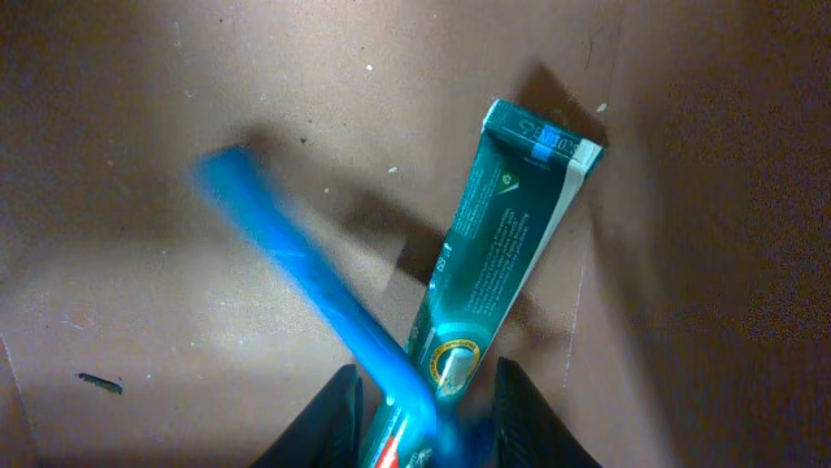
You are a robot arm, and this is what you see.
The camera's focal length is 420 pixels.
Q1. offset fingertips→the green packet seen at column 535, row 161, gripper frame, all three axes
A1. 2.7 cm to the right, 4.7 cm up, 1.8 cm forward

